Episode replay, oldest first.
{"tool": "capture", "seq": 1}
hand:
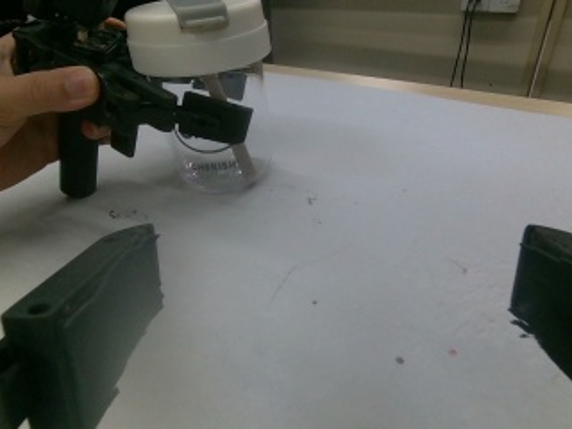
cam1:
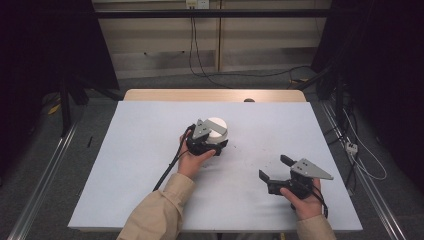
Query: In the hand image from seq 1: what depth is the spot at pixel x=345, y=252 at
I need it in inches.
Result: 8.3
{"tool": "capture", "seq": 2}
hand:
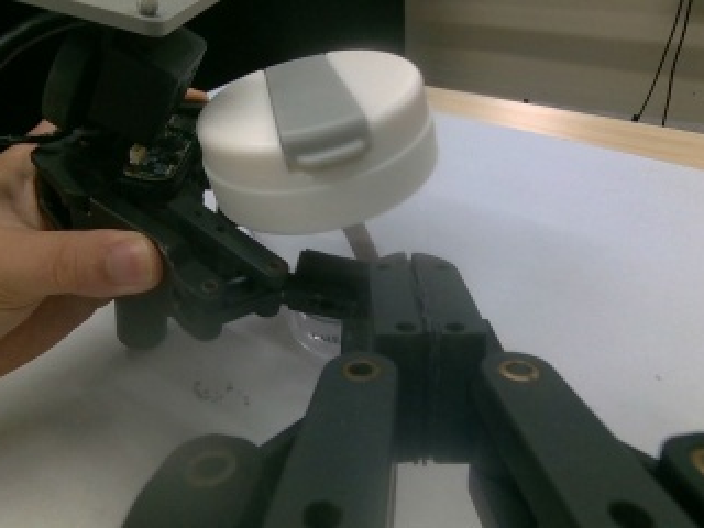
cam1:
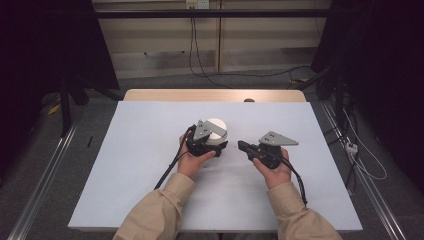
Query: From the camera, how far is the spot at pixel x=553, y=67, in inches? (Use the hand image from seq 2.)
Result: 54.3
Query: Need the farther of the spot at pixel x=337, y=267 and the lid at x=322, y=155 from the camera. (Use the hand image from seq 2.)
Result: spot at pixel x=337, y=267
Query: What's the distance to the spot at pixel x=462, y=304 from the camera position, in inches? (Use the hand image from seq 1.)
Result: 6.8
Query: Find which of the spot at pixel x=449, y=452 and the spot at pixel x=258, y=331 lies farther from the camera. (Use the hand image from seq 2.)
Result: spot at pixel x=258, y=331
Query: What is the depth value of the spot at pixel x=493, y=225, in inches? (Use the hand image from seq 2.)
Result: 11.1
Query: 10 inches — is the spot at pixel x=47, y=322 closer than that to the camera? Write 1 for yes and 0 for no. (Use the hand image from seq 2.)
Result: 1
